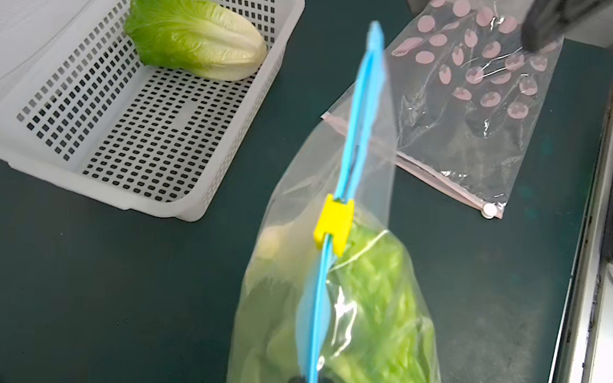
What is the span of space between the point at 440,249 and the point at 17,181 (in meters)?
0.542

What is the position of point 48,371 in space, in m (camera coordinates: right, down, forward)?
(-0.263, 0.172, 0.379)

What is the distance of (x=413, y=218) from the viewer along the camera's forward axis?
0.450 meters

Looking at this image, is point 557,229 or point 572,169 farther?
point 572,169

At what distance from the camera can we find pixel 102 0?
19.44 inches

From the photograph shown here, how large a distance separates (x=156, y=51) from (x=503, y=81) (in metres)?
0.487

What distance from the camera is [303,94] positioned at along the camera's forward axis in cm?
54.5

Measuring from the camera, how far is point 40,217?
46.1 centimetres

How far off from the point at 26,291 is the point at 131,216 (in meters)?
0.131

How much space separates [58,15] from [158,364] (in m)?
0.478

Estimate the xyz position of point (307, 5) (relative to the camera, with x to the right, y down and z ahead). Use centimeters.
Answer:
(0.2, -30.4, 64.4)

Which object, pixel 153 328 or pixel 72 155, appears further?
pixel 72 155

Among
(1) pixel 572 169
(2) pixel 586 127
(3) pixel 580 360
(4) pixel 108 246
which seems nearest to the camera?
(3) pixel 580 360

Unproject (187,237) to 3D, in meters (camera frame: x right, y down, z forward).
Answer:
(-0.142, 0.052, 0.445)

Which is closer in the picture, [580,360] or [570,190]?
[580,360]

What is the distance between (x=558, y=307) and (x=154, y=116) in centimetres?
54.9

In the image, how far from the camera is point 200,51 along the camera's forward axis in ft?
1.634

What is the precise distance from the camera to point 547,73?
53.9 cm

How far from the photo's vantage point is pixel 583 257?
1.405ft

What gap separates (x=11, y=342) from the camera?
39.3 centimetres

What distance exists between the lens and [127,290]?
16.39 inches

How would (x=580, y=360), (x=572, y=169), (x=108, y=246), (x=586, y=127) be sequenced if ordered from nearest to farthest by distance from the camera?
1. (x=580, y=360)
2. (x=108, y=246)
3. (x=572, y=169)
4. (x=586, y=127)

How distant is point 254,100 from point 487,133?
0.318 meters
